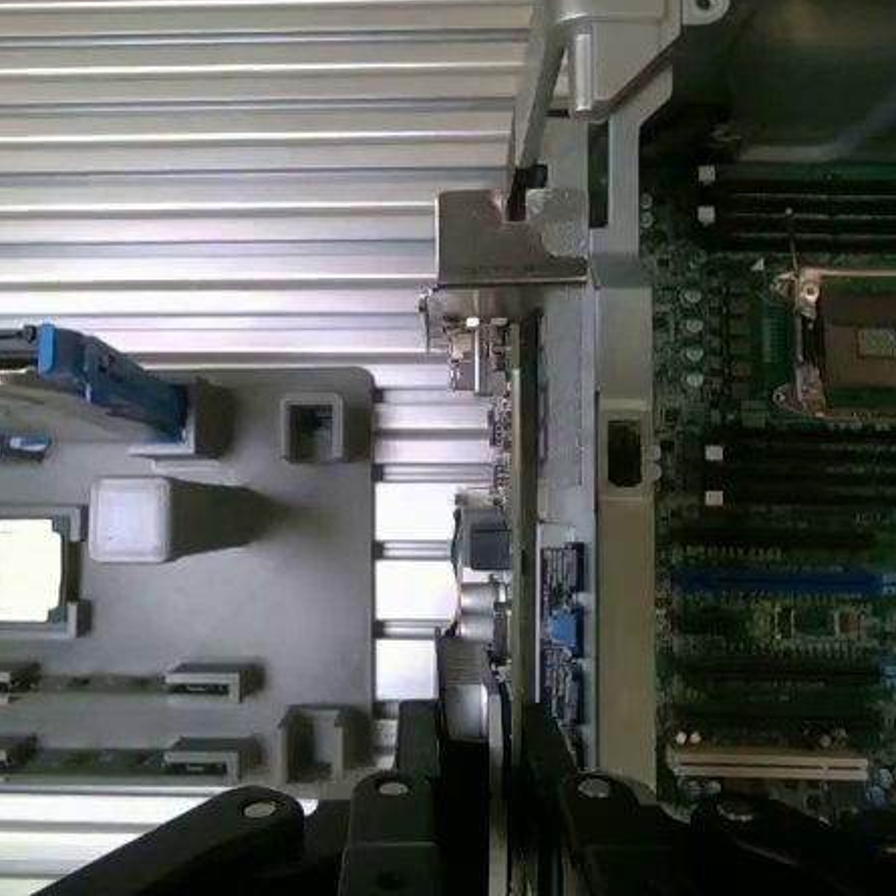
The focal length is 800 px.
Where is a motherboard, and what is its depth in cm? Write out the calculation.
Location: (854, 321)
Edge pixels: (849, 168), (849, 818)
Apparent span = 818 - 168 = 650 px
Physical span ≈ 31.2 cm
Depth = focal length * physical span / apparent span = 800 * 31.2 / 650 = 38.4 cm
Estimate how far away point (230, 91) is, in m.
0.435
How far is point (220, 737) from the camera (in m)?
0.388
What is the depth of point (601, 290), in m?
0.237
